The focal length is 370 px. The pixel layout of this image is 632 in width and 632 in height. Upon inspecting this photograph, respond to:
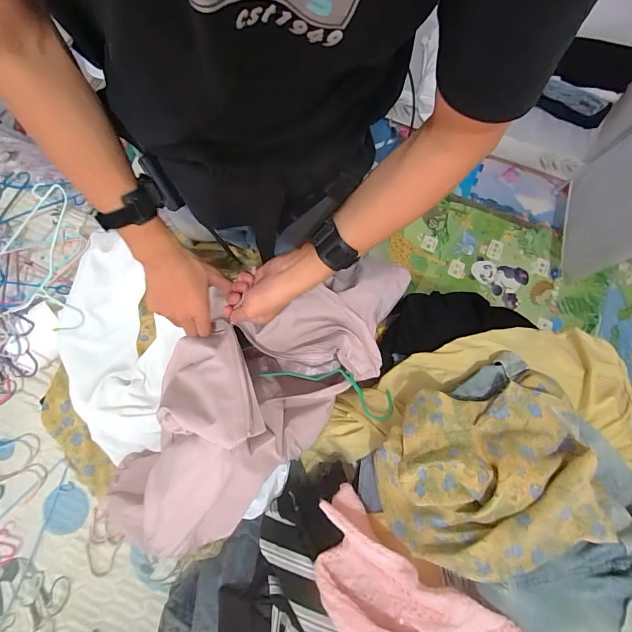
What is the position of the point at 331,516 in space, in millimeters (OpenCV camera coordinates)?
(21, 278, 528)

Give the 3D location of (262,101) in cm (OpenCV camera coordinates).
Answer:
(-4.3, -17.3, 28.5)

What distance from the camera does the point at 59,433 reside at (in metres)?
0.73

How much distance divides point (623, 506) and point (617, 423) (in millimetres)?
107

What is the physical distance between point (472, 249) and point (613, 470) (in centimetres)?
91.9

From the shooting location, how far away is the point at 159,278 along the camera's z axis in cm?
46.0

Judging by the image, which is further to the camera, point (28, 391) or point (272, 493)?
point (28, 391)

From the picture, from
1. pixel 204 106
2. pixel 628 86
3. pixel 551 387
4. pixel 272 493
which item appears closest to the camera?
pixel 204 106

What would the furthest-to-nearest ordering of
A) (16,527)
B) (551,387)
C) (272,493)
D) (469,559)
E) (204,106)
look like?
(16,527) → (272,493) → (551,387) → (469,559) → (204,106)

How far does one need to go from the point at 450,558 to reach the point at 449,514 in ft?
0.15

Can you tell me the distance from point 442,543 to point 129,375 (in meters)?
0.61

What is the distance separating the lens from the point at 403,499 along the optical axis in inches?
20.19

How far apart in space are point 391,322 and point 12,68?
23.33 inches

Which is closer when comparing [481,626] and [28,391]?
[481,626]

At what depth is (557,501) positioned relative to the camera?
1.383ft

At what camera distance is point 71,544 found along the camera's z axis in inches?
29.98

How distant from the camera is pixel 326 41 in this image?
0.755 ft

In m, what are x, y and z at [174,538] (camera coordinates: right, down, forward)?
(-0.206, 0.324, 0.557)

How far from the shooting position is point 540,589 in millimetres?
438

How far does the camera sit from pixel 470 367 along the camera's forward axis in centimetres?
55.5

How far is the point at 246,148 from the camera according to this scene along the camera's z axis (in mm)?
324

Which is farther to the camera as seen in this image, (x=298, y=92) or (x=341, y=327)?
(x=341, y=327)

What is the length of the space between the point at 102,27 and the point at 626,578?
0.76 metres
